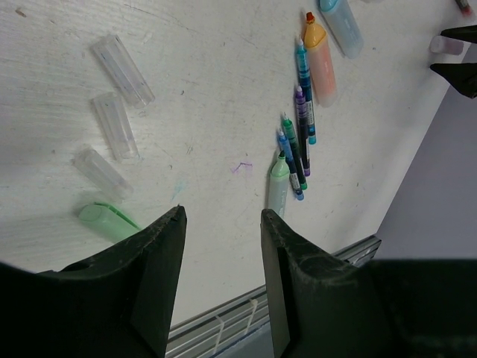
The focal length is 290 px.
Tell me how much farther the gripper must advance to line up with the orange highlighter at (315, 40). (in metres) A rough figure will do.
0.17 m
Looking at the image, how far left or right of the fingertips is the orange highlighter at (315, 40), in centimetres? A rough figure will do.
8 cm to the right
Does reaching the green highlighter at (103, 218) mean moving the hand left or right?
Left
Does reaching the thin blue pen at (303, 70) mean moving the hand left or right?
Right
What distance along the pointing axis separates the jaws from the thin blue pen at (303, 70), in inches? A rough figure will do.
7 in
